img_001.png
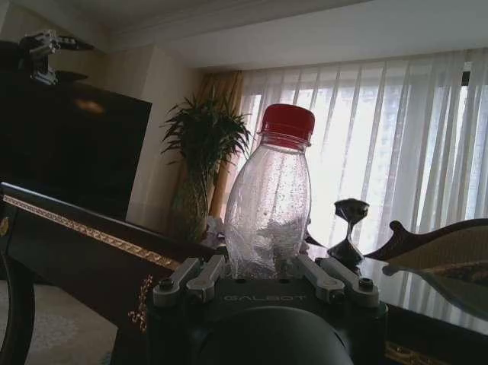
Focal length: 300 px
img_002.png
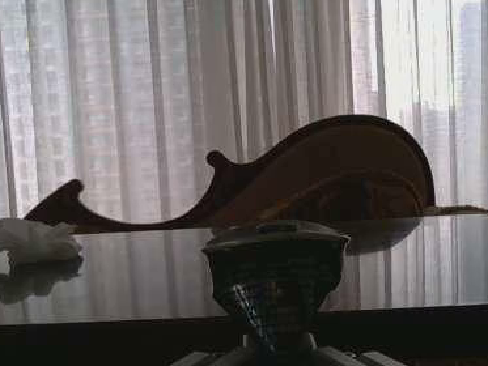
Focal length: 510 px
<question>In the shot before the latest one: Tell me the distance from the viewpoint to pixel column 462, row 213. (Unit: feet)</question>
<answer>6.8ft.</answer>
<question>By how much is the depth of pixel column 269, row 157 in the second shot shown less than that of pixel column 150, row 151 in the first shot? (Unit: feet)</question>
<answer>3.4ft.</answer>
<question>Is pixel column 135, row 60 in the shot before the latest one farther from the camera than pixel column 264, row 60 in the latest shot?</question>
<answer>Yes.</answer>
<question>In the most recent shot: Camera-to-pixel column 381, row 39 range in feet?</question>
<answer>8.3ft.</answer>
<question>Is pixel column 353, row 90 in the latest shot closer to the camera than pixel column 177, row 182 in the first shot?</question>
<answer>Yes.</answer>
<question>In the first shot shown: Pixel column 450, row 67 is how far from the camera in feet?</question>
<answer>7.5ft.</answer>
